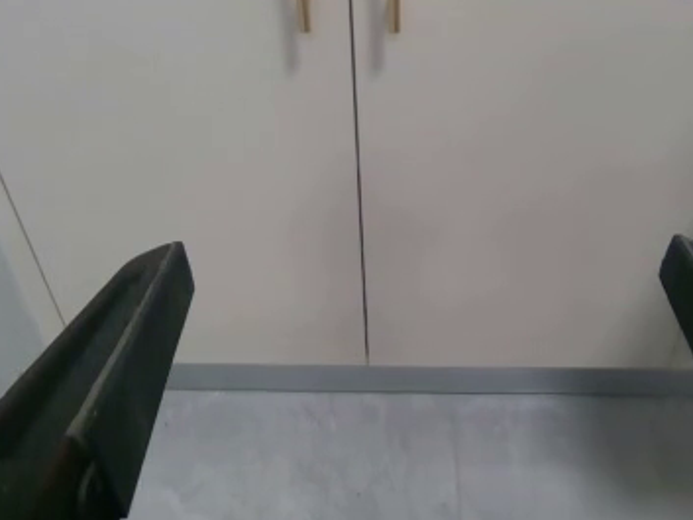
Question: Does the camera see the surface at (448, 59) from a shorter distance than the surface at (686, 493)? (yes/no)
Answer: yes

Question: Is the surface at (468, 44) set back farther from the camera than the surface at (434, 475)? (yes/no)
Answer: no

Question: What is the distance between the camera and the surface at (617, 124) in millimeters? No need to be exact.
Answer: The surface at (617, 124) is at a depth of 631 millimetres.

